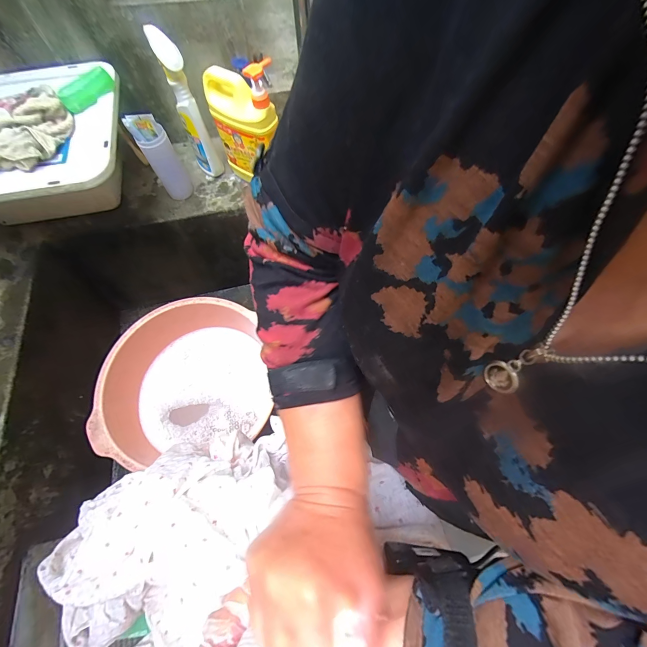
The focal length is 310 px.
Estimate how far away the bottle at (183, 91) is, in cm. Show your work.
Opposite edges: (154, 25), (217, 177)
Real size ≈ 35.4 cm
Size in pixels = √((217 − 154)² + (177 − 25)²) = 165 px
Depth = focal length × real size / size in pixels = 310 × 35.4 / 165 = 66.5 cm
